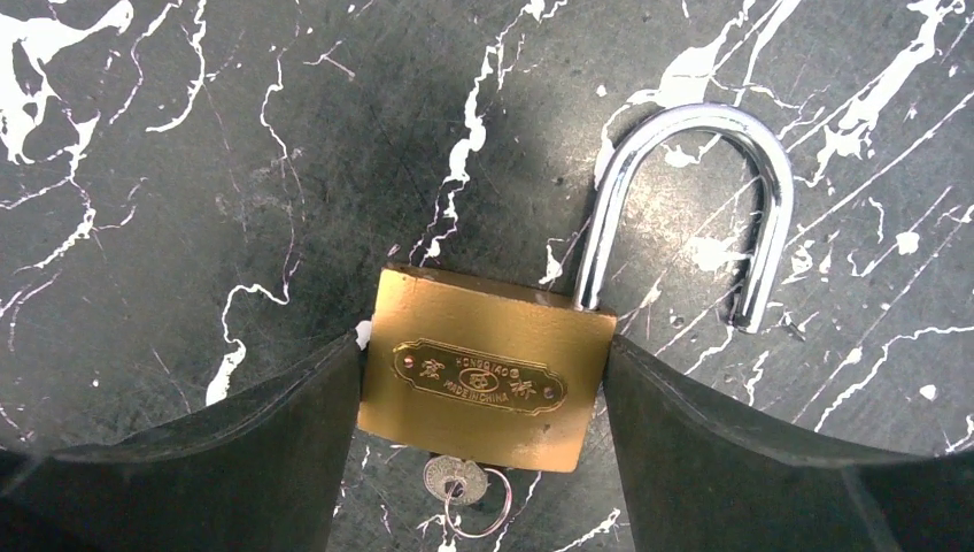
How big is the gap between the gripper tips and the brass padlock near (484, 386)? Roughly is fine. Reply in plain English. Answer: Estimated at 2 cm.
